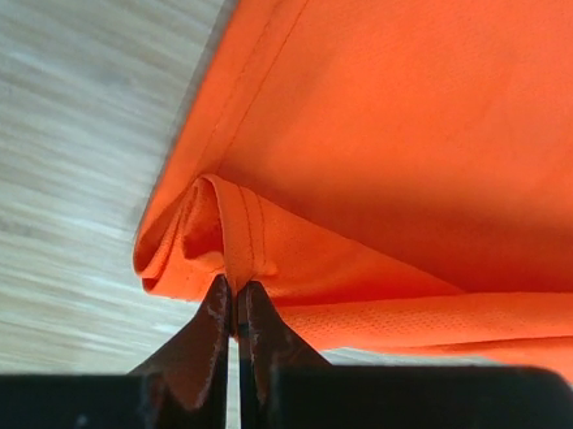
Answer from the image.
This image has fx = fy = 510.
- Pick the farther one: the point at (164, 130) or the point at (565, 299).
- The point at (565, 299).
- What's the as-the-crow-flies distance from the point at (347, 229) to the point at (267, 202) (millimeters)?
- 39mm.
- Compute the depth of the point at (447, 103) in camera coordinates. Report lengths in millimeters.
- 175mm.
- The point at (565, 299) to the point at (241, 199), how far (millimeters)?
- 168mm.
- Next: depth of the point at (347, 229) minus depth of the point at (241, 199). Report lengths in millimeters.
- 33mm.
